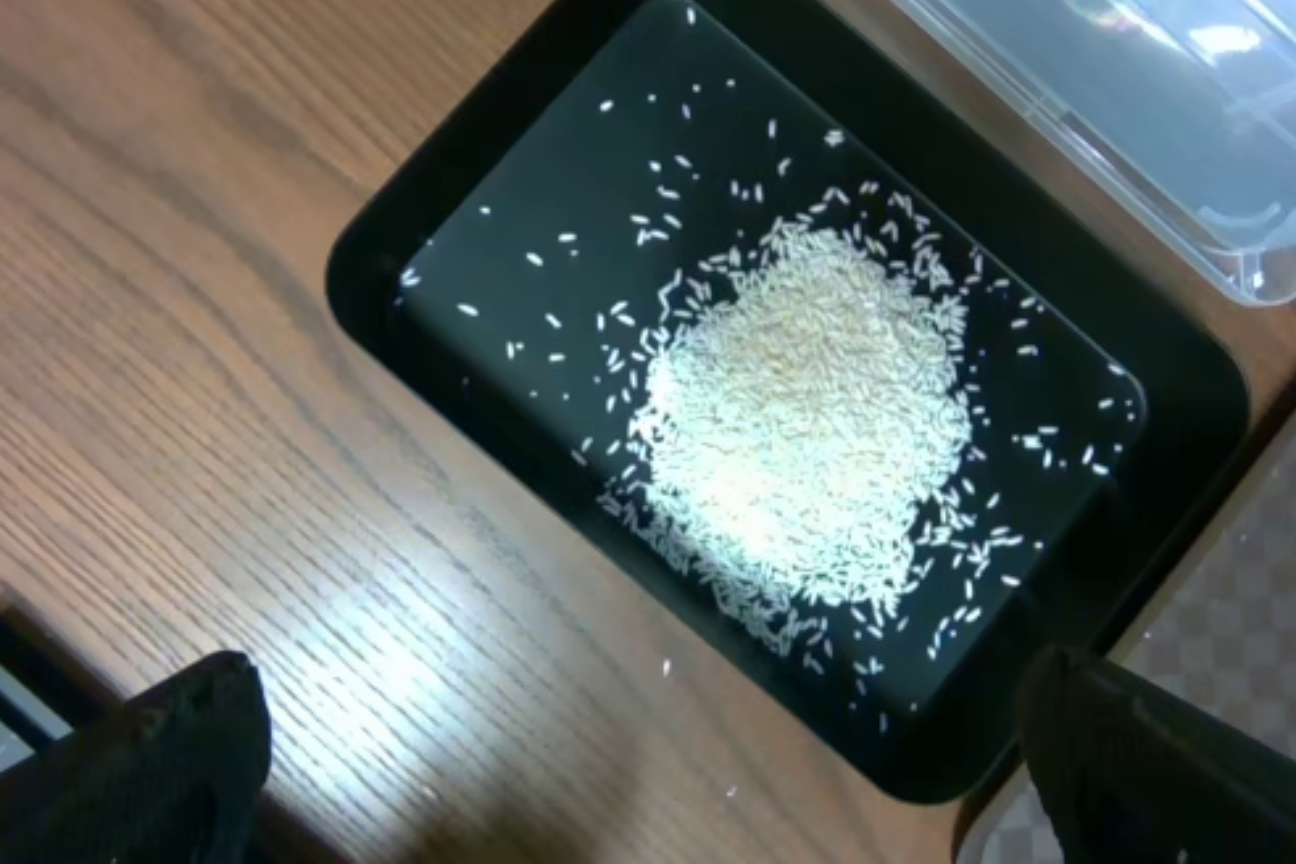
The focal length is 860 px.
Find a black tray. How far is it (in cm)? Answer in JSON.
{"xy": [530, 169], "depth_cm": 31.6}
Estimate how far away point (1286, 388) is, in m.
0.33
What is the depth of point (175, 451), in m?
0.30
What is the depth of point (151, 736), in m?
0.07
